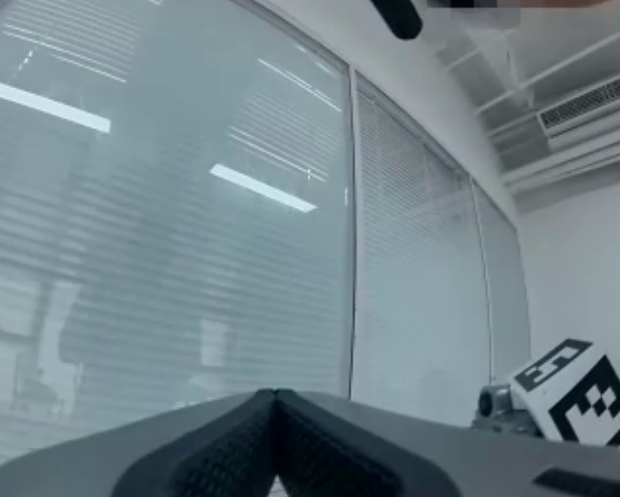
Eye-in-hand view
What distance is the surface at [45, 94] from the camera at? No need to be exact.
39 cm
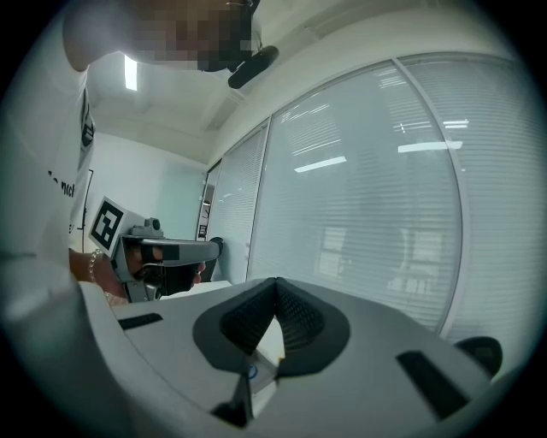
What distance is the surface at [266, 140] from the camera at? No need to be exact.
99 cm
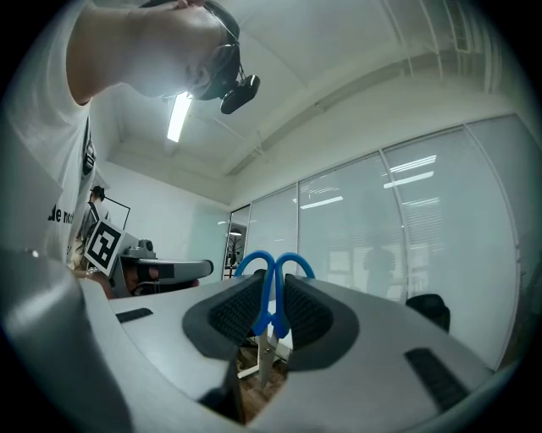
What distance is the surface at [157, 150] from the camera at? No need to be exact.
207 cm
